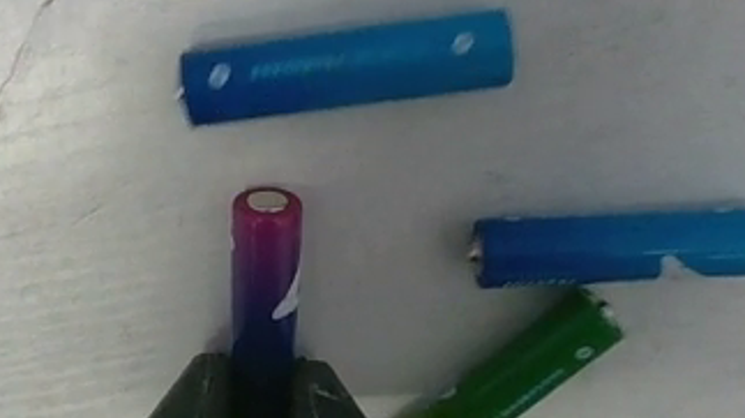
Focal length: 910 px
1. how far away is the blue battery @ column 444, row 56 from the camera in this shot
Depth: 116 millimeters.
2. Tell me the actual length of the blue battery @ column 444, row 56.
Approximately 43 millimeters.
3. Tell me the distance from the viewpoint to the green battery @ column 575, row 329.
The depth is 136 millimeters.
